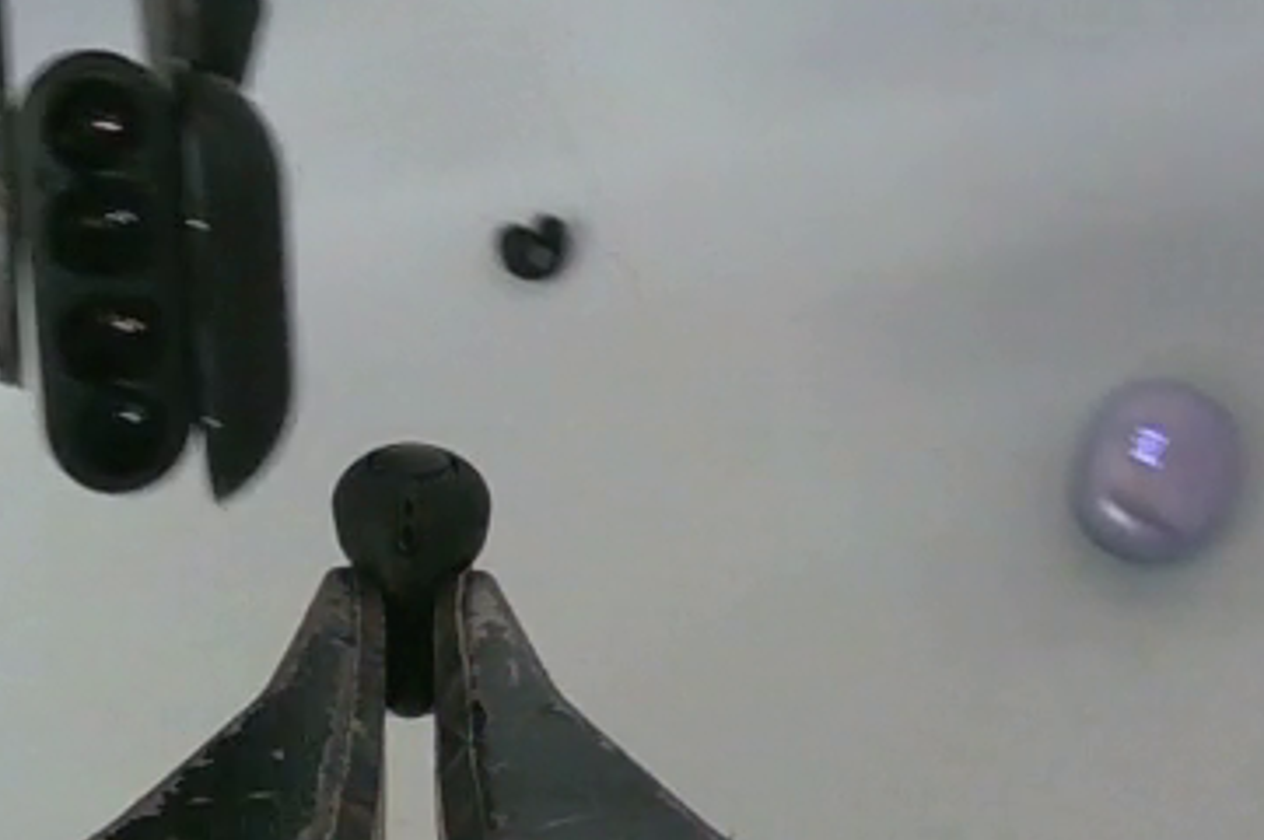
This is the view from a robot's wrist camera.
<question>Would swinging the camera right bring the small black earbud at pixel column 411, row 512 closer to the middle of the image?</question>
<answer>no</answer>
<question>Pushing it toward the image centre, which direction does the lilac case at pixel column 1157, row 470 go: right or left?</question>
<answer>left</answer>
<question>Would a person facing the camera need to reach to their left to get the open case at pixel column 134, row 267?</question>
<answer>no</answer>
